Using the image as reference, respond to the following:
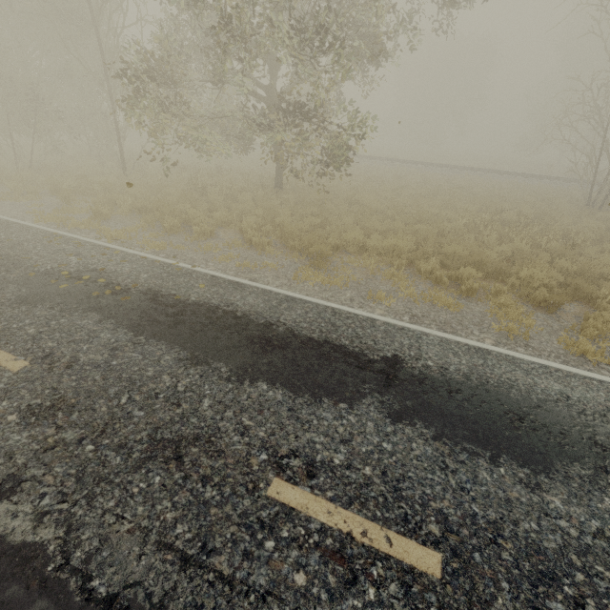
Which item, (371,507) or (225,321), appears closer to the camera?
(371,507)

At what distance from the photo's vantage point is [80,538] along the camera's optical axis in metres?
2.39

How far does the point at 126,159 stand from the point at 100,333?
16717 mm

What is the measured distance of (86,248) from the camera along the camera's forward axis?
24.0 feet

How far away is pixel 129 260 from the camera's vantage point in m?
6.90

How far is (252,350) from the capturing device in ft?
14.7

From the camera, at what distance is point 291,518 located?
260 centimetres

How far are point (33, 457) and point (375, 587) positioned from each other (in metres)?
3.22

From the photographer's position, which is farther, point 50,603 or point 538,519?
point 538,519

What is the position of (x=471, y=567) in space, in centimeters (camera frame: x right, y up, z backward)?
(131, -207, -240)

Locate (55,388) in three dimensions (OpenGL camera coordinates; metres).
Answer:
(-2.93, -0.98, -3.58)

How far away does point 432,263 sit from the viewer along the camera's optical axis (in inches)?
314

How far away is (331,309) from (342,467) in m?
3.17

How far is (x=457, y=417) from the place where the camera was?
3697 mm

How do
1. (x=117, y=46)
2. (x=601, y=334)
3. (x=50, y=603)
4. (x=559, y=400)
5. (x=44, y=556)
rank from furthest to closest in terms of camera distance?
(x=117, y=46) → (x=601, y=334) → (x=559, y=400) → (x=44, y=556) → (x=50, y=603)

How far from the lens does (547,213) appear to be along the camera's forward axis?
535 inches

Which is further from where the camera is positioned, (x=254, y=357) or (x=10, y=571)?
(x=254, y=357)

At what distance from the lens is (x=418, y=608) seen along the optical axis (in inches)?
85.7

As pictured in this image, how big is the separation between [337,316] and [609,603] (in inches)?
166

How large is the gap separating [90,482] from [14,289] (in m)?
4.54

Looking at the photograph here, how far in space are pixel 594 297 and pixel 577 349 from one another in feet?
8.96

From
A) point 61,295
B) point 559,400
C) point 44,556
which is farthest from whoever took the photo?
point 61,295
